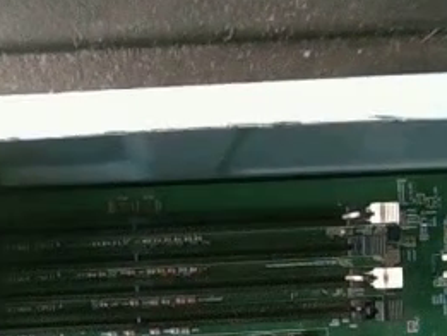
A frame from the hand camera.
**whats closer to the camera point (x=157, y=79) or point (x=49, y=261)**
Point (x=157, y=79)

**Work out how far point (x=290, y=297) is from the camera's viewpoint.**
Around 0.223 m

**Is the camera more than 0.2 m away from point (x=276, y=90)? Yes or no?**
No

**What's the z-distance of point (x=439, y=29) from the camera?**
Around 0.083 m

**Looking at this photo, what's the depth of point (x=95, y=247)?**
Around 0.222 m

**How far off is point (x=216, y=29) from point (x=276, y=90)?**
Around 0.010 m

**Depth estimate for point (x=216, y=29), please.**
Around 0.080 m

